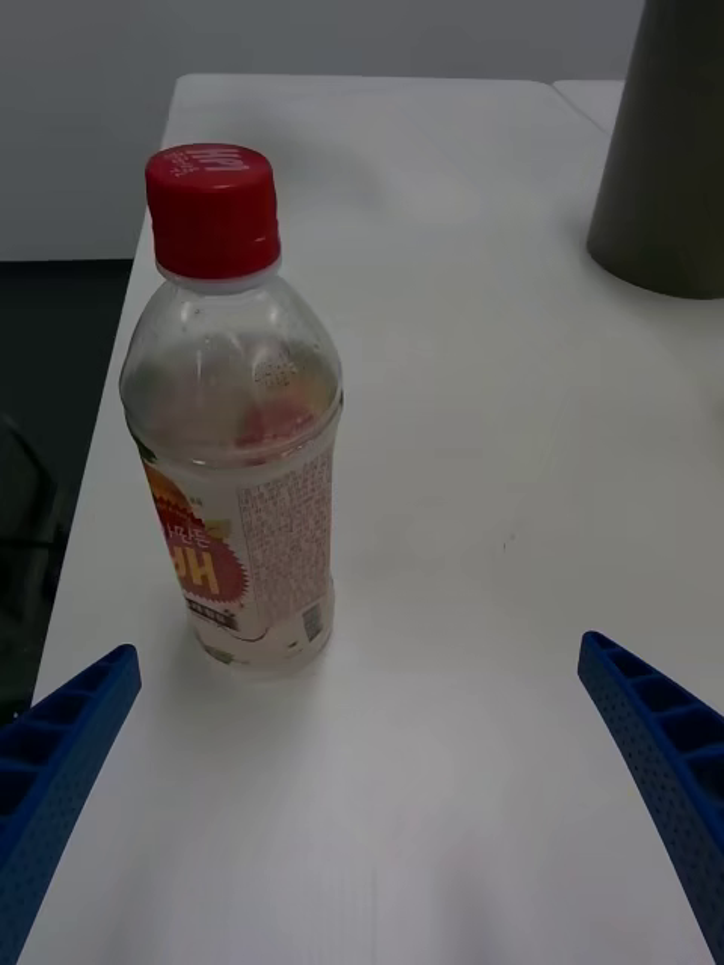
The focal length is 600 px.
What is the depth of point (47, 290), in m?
1.791
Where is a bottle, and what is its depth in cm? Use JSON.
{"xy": [233, 403], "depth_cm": 15.3}
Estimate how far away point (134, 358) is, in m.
0.158
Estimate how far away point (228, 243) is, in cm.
13.5
